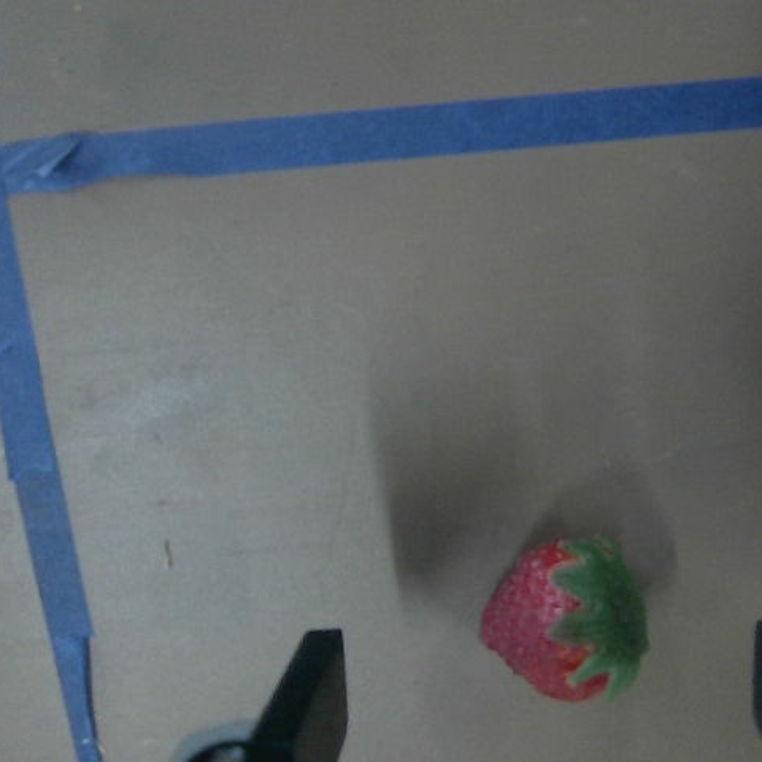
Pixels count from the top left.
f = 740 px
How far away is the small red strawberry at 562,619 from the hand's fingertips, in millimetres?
20 millimetres
